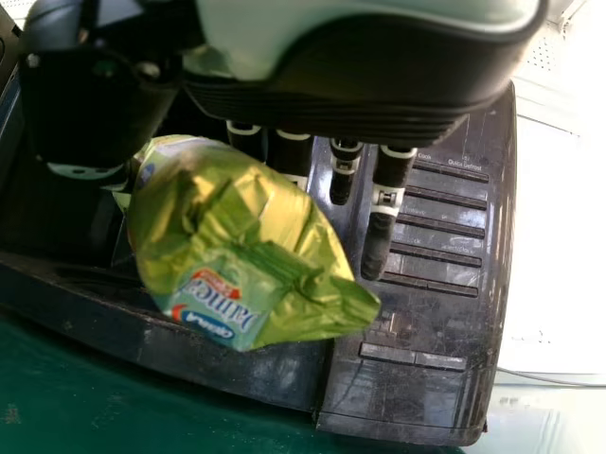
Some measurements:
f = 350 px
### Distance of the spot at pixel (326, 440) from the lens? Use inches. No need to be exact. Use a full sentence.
The estimated depth of the spot at pixel (326, 440) from the camera is 7 inches.

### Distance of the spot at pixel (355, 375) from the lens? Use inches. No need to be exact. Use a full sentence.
The estimated depth of the spot at pixel (355, 375) from the camera is 7 inches.

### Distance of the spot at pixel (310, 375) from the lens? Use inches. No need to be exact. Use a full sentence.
The estimated depth of the spot at pixel (310, 375) from the camera is 8 inches.

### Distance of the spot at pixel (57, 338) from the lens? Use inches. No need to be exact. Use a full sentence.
The estimated depth of the spot at pixel (57, 338) from the camera is 8 inches.

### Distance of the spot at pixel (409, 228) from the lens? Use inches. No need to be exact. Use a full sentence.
The estimated depth of the spot at pixel (409, 228) from the camera is 8 inches.

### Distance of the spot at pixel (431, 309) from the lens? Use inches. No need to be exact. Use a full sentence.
The estimated depth of the spot at pixel (431, 309) from the camera is 7 inches.

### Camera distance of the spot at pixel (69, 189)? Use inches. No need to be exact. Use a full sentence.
From where the picture was taken, the spot at pixel (69, 189) is about 15 inches away.

